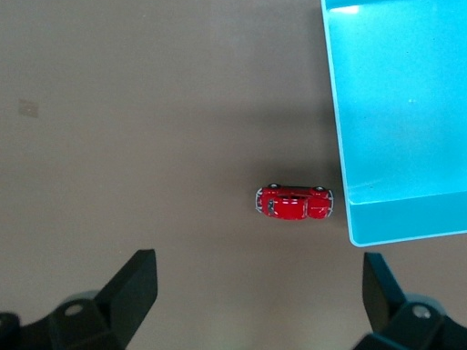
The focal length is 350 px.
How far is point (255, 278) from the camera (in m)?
0.580
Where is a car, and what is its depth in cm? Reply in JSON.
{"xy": [280, 202], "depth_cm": 51.0}
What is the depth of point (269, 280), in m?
0.579
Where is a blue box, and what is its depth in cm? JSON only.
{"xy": [436, 50], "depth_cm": 49.4}
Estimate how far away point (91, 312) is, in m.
0.106
